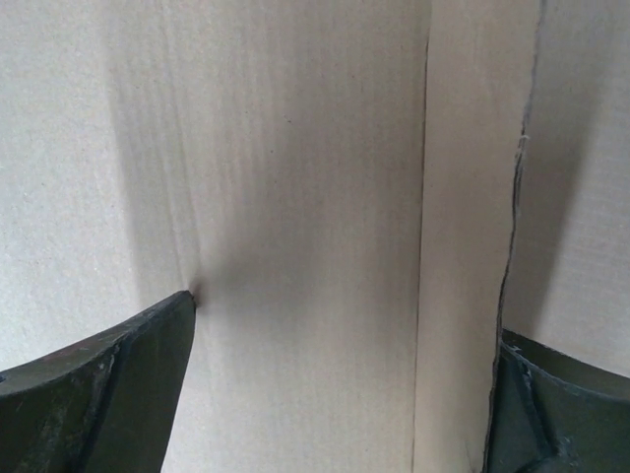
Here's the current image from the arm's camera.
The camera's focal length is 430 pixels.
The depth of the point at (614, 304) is 121 mm.
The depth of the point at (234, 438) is 164 mm.
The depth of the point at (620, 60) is 108 mm.
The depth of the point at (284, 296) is 143 mm.
